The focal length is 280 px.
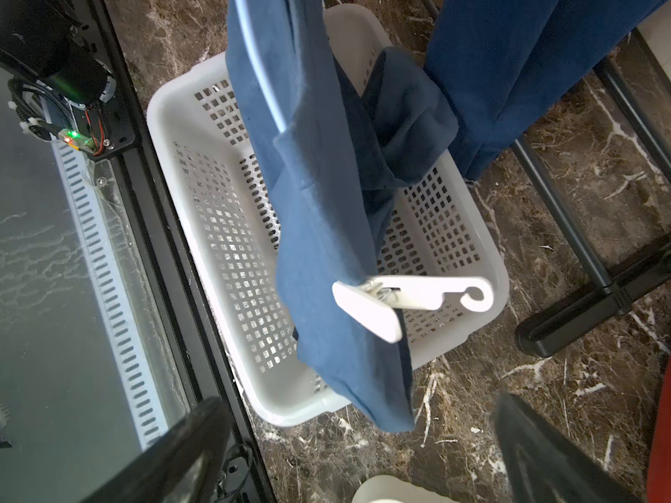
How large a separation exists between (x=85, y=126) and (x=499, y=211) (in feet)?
1.91

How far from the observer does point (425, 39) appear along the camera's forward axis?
1.332ft

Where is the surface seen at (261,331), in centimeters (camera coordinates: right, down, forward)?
(-7.5, 7.7, 30.0)

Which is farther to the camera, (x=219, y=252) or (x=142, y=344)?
(x=142, y=344)

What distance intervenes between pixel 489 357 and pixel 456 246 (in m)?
0.15

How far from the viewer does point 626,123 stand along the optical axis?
0.36 metres

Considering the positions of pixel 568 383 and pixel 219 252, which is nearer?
pixel 219 252

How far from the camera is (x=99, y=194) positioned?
41.8 cm

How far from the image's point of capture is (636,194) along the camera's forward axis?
34.8cm

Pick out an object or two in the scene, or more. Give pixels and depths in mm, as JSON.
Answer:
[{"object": "white clothespin", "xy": [394, 300], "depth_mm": 121}]

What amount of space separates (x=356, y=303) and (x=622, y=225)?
444mm

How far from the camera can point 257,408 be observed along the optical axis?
257mm

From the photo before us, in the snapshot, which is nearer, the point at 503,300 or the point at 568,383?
the point at 503,300

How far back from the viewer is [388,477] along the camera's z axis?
1.069ft

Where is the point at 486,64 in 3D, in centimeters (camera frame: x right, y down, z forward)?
(14.8, -17.0, 26.1)

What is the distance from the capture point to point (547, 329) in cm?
31.1

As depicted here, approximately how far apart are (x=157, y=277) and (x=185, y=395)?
0.15 m

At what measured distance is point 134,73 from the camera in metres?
0.44
